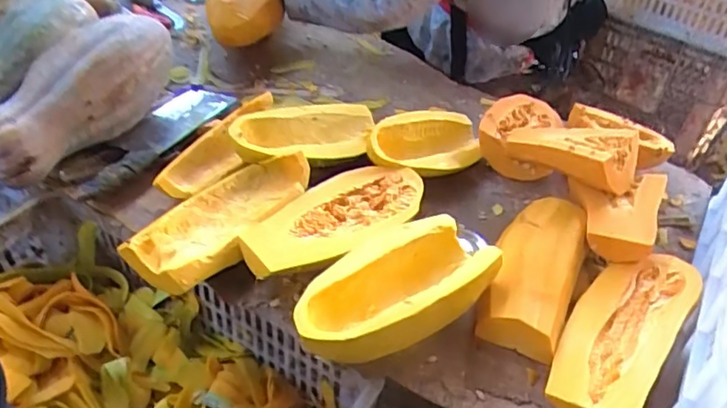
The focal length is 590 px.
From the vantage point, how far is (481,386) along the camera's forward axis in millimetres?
581

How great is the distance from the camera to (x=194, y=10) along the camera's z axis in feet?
3.644

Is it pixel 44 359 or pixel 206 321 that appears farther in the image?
pixel 206 321

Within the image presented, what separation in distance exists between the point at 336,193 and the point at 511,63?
664 millimetres

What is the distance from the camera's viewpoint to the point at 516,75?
4.067 ft

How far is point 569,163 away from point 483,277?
0.797 feet

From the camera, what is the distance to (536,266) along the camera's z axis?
627mm

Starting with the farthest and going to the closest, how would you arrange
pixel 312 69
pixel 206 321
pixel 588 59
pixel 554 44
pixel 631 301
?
pixel 588 59, pixel 554 44, pixel 312 69, pixel 206 321, pixel 631 301

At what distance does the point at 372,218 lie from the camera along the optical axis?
680 mm

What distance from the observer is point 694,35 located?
1.294m

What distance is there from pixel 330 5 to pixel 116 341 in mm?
618

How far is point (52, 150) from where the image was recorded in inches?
28.99

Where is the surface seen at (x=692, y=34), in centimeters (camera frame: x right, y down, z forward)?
(72.6, -37.5, 130.1)

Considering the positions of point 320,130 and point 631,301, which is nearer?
point 631,301

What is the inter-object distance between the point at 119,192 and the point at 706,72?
1238 millimetres

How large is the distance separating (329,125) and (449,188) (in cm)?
18.9

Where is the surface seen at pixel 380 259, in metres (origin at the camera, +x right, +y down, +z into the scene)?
(0.018, 0.058, 0.616)

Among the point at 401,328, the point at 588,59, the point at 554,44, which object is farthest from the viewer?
the point at 588,59

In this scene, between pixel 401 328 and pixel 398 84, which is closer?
pixel 401 328

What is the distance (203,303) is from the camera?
2.453 feet

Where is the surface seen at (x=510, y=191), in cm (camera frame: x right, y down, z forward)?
(20.4, -1.7, 81.8)

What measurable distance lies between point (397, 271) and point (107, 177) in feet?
1.280

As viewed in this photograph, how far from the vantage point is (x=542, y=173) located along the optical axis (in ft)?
2.619
